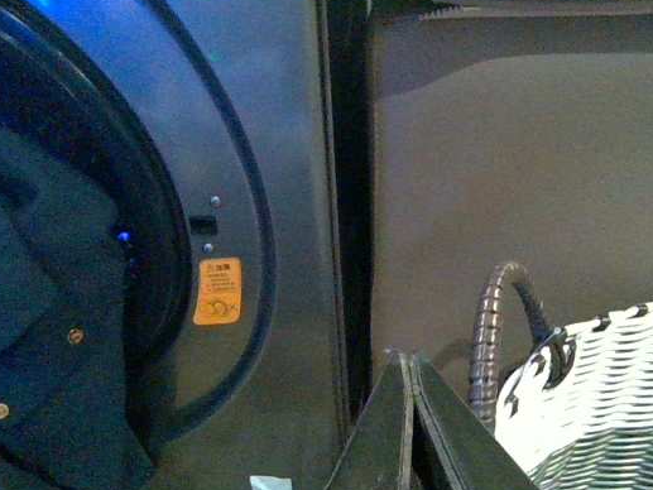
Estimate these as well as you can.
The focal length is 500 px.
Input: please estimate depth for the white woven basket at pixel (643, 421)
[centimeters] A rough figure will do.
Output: 38 centimeters
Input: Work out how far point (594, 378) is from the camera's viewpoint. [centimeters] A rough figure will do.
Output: 34 centimeters
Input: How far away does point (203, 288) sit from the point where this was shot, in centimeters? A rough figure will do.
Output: 39 centimeters
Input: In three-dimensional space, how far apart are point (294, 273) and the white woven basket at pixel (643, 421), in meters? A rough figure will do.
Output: 0.30 meters
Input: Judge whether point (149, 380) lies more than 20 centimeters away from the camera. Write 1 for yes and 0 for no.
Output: 1
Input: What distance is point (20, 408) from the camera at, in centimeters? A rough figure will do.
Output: 34 centimeters
